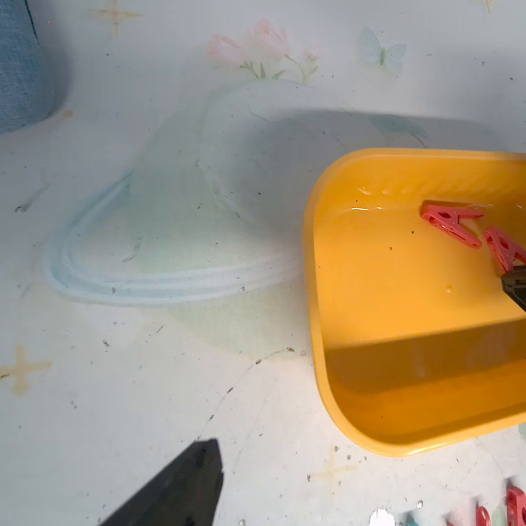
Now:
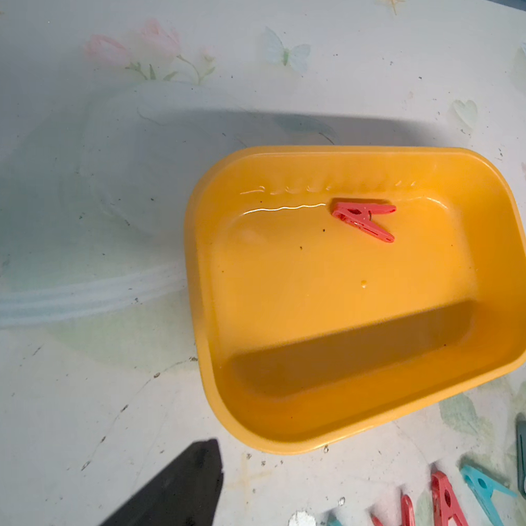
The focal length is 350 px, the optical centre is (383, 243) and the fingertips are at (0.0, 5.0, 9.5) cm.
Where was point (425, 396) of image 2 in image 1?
[511, 415]
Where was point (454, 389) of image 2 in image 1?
out of view
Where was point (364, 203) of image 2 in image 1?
[454, 207]
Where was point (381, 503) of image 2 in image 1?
[457, 511]
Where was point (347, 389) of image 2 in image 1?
[430, 394]
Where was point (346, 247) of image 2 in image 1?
[434, 250]
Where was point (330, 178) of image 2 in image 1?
[422, 181]
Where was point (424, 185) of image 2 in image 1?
[511, 190]
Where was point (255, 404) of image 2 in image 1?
[349, 399]
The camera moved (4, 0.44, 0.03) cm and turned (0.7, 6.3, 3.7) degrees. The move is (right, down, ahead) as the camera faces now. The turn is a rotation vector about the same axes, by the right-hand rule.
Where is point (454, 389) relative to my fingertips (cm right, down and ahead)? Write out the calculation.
Match in image 1: out of view, so can't triangulate
Estimated depth ~ 23.7 cm
Right of the camera ~ 4.8 cm
Down from the camera ~ 9.2 cm
Offset = (right, down, depth) - fingertips = (4.8, 9.2, 23.7) - (0.0, 5.0, 9.5) = (4.8, 4.2, 14.2) cm
Between the fingers? no
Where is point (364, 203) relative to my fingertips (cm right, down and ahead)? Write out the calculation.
Match in image 1: (454, 207)
Lens distortion: small
Corrected for the turn = (454, 207) rotated by (-0.7, -6.3, -3.7) degrees = (412, 209)
Shift in x = 412 - 364 = 48 px
Pixels from centre = 412 - 383 = 29 px
Depth = (focal length * move right - pixels from centre * move ahead) / shift = (350 * 4 - 29 * 0.03) / 48 = (1400 - 0.87) / 48 = 1399.13 / 48 = 29.1 cm
Right of the camera ~ -1.6 cm
Down from the camera ~ -3.1 cm
Offset = (right, down, depth) - fingertips = (-1.6, -3.1, 29.1) - (0.0, 5.0, 9.5) = (-1.6, -8.1, 19.6) cm
Between the fingers? no
